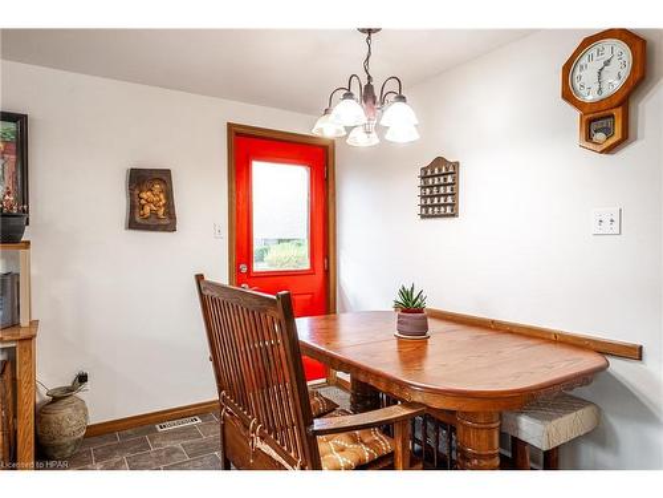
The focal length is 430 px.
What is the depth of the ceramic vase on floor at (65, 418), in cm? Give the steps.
Edge pixels: (62, 386), (62, 460)
Real size ≈ 38.7 cm
Size in pixels = 460 − 386 = 74 px
Distance from the camera = focal length × real size / size in pixels = 430 × 38.7 / 74 = 224.9 cm
